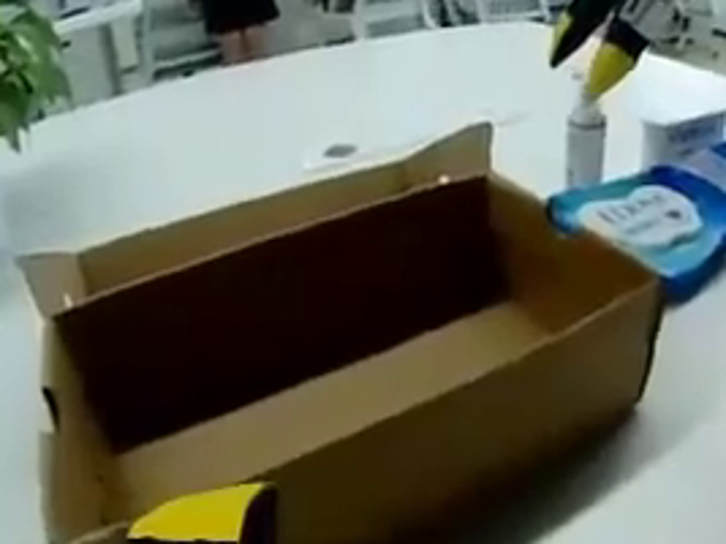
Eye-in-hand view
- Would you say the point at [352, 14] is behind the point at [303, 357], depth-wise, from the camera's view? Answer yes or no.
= yes
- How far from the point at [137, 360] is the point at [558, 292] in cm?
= 25.1
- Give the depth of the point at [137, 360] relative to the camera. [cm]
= 31.2
